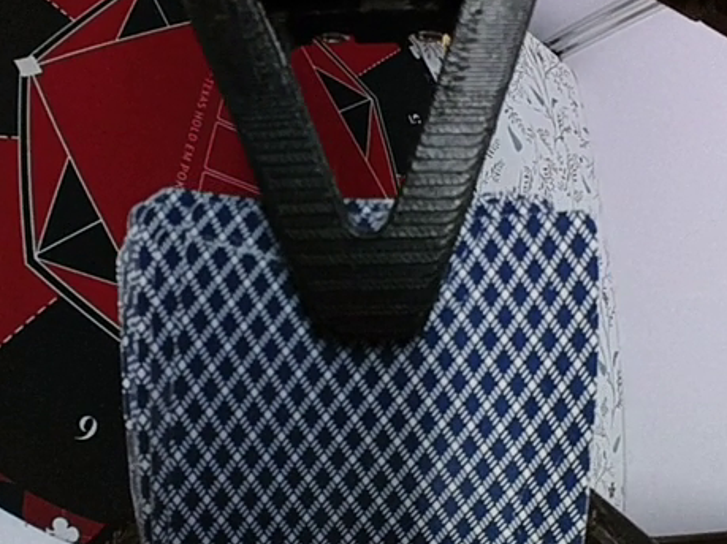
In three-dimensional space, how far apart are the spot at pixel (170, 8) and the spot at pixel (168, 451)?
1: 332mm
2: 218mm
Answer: 1
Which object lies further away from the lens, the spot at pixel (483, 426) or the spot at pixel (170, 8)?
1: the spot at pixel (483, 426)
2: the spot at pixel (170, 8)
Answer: 2
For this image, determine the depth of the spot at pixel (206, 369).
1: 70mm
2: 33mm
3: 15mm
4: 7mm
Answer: 1
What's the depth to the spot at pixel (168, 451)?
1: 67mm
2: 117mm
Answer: 1
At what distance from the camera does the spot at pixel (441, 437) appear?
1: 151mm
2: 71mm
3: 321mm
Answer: 2
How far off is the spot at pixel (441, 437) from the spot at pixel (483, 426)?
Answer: 6mm
